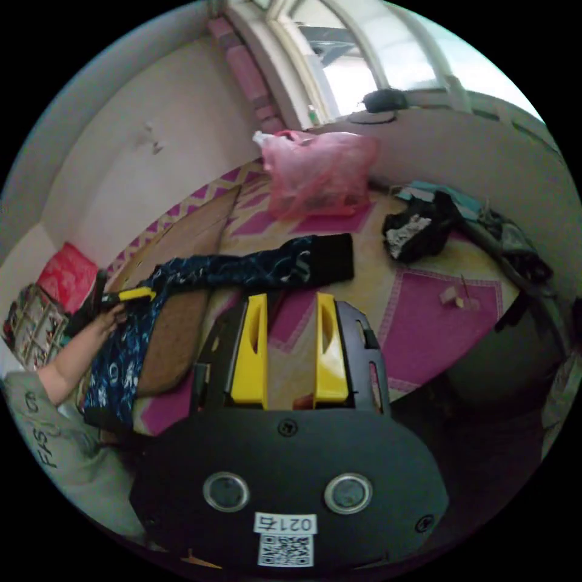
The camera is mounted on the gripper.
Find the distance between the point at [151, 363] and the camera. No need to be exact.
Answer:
39 cm
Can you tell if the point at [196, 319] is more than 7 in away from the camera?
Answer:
yes
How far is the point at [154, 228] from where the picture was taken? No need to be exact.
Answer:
202 cm
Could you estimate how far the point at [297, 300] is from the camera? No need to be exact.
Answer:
35 cm
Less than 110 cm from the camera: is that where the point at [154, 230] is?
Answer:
no
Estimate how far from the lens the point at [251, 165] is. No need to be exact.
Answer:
172 cm
